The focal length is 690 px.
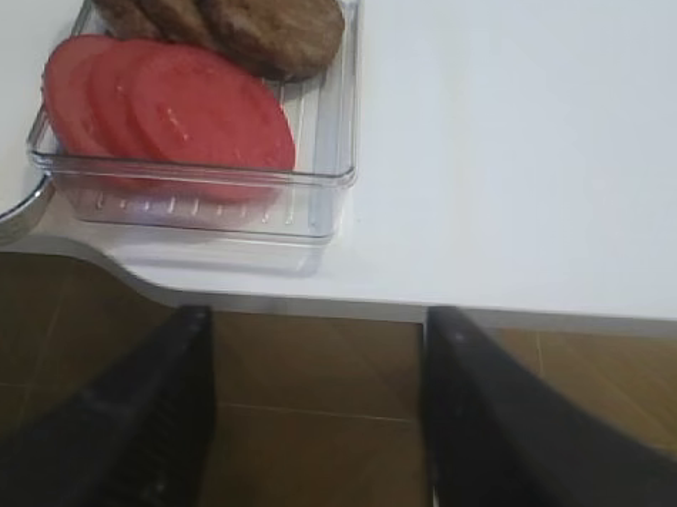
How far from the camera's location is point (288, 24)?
35.3 centimetres

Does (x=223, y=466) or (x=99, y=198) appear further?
(x=223, y=466)

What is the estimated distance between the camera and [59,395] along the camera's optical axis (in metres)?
1.091

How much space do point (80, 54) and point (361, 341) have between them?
90.7 cm

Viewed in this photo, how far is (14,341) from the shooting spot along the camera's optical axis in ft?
3.717

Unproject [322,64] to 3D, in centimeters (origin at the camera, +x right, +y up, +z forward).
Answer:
(-0.8, 9.9, 36.1)

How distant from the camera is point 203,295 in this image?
0.305m

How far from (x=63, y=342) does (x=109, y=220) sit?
2.967 ft

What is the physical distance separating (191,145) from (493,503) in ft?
0.799

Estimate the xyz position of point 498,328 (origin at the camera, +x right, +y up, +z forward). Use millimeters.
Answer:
(72, -34, 319)

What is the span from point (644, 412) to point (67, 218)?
104.8cm

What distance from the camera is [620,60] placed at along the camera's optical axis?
0.403m

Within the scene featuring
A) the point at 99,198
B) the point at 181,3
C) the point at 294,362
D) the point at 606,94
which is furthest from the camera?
the point at 294,362

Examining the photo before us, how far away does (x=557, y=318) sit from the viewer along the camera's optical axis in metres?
0.313

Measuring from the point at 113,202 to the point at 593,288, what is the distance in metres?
0.218

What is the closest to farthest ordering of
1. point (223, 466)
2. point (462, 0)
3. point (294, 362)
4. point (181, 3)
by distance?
point (181, 3) → point (462, 0) → point (223, 466) → point (294, 362)

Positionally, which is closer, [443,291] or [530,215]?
[443,291]

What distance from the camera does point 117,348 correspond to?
3.731 ft

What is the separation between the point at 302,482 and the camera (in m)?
1.038

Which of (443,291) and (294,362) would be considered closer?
(443,291)

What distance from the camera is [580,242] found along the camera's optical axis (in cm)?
33.0

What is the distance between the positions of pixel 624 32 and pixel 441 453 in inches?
15.04

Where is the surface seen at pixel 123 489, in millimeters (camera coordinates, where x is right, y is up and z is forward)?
(-22, -23, 71)
